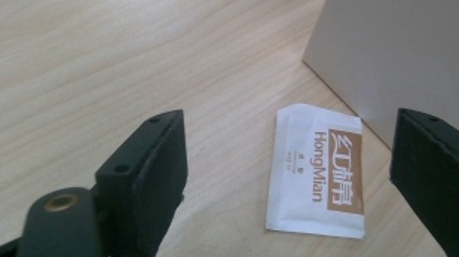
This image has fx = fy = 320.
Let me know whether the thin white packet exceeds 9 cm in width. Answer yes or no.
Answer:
no
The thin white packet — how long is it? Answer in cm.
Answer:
7 cm
